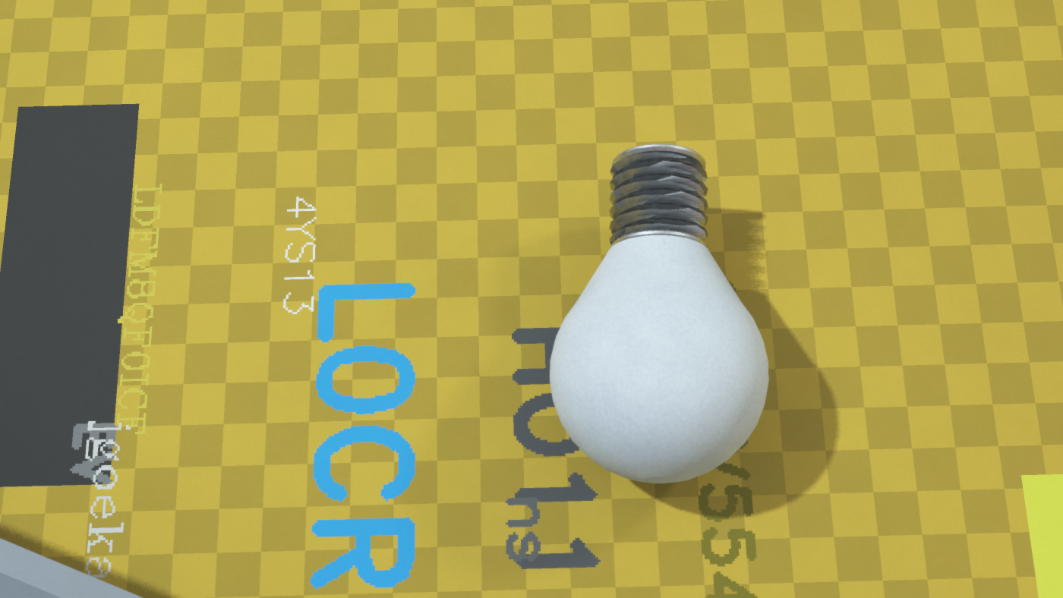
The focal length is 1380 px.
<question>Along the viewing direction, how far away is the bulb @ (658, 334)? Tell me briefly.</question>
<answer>Roughly 12.7 inches from the viewpoint.</answer>
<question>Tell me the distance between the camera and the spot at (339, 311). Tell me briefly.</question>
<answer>The depth is 15.0 inches.</answer>
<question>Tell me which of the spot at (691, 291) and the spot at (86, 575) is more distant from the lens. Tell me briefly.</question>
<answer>Farther: the spot at (691, 291)</answer>
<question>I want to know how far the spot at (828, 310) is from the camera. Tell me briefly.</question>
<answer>Estimated at 15.0 inches.</answer>
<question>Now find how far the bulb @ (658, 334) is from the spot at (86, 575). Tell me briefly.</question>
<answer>Around 5.4 inches.</answer>
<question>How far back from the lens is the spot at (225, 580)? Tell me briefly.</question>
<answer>Roughly 14.1 inches from the viewpoint.</answer>
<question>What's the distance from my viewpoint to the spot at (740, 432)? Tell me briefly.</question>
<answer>Looks like 13.1 inches.</answer>
